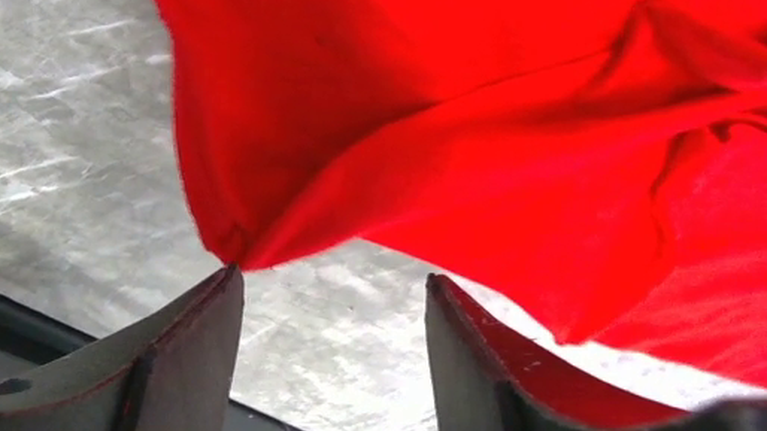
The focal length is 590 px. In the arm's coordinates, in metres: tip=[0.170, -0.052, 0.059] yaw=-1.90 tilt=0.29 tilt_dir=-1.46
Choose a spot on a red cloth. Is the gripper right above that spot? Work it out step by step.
Red cloth: at (534, 72)
Spot straight below the gripper: (314, 219)
Error right in the picture ~ 0.074 m
Error up in the picture ~ 0.024 m
Picture right, in the arm's axes = (cos(yaw), sin(yaw)) = (cos(-1.90), sin(-1.90)) = (-0.323, -0.946)
Picture up, in the arm's axes = (-sin(yaw), cos(yaw)) = (0.946, -0.323)
Move = error right * picture right + error up * picture up = 0.074 * (-0.323, -0.946) + 0.024 * (0.946, -0.323) = (-0.001, -0.078) m
Goal = tip + move = (0.170, -0.052) + (-0.001, -0.078) = (0.169, -0.130) m
Length of the move = sqrt((-0.001)**2 + (-0.078)**2) = 0.078 m
Lined up (within 0.02 m)? 0.078 >= 0.02, so no
